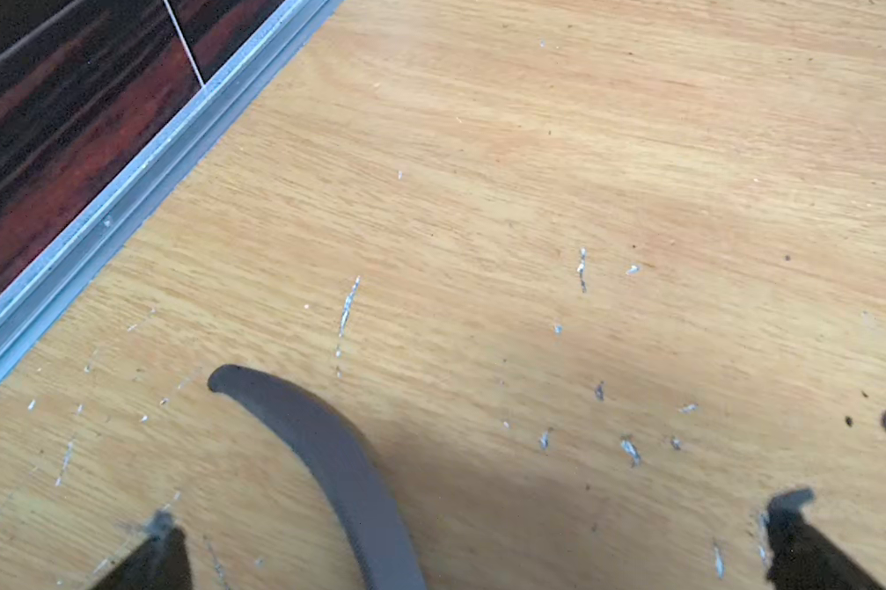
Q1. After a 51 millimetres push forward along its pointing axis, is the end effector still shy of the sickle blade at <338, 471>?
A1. yes

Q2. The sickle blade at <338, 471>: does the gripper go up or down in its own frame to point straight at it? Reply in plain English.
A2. In the end effector's frame, the vertical direction toward the sickle blade at <338, 471> is down.

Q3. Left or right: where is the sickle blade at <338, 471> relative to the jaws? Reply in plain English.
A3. To line up with the sickle blade at <338, 471>, the gripper must shift left.

